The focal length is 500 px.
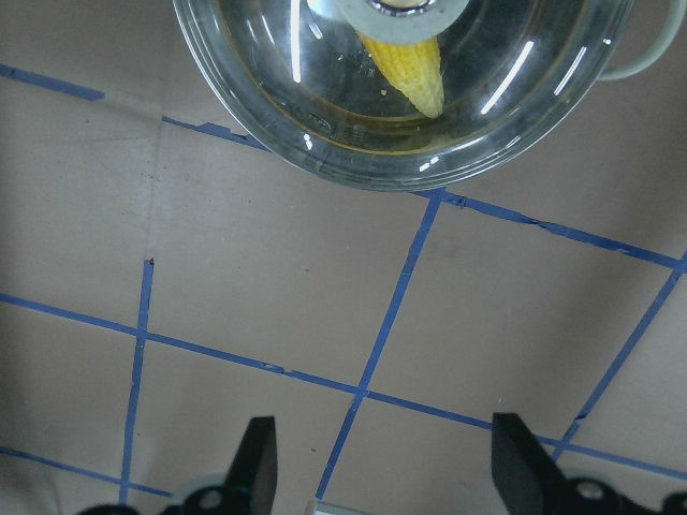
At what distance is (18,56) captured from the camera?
1.356 feet

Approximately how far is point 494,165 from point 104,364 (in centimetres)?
46.8

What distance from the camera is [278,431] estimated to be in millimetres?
573

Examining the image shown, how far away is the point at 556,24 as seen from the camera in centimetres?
28.5

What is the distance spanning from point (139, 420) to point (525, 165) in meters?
0.501

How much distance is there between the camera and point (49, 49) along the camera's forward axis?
1.344ft

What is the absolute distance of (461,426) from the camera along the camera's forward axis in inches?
21.70

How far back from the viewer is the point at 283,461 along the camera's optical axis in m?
0.594

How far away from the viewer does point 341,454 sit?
58.2cm

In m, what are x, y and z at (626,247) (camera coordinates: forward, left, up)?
(0.448, -0.252, 0.009)

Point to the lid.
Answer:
(321, 117)

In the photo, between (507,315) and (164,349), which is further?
(164,349)

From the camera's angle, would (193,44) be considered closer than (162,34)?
Yes

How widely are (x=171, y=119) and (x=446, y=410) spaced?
401 mm

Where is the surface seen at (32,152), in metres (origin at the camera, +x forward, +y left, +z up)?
(0.449, 0.283, 0.095)

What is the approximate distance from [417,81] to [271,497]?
219 millimetres

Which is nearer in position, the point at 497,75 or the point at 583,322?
the point at 497,75

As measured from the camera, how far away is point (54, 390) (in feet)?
1.869
